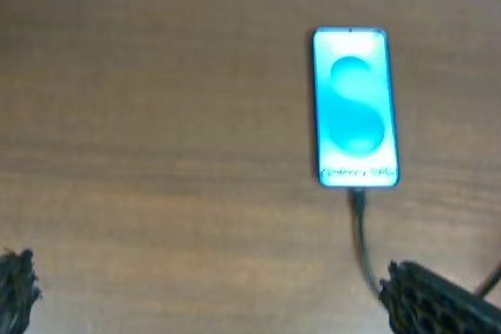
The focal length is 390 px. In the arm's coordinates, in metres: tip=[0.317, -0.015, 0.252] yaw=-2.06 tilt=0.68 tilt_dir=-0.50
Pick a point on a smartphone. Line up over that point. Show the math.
Smartphone: pixel (356, 136)
Where the gripper would land: (212, 244)
Gap right in the image: about 0.136 m
Gap up in the image: about 0.100 m
Image right, in the arm's axes = (cos(yaw), sin(yaw)) = (cos(-2.06), sin(-2.06)) = (-0.470, -0.883)
Image up, in the arm's axes = (-sin(yaw), cos(yaw)) = (0.883, -0.470)
Move = gap right * image right + gap up * image up = 0.136 * (-0.470, -0.883) + 0.100 * (0.883, -0.470) = (0.024, -0.167) m
New position = tip + move = (0.317, -0.015) + (0.024, -0.167) = (0.341, -0.182) m
Length of the move = sqrt(0.024^2 + (-0.167)^2) = 0.169 m
Already lined up (within 0.02 m)? 0.169 >= 0.02, so no
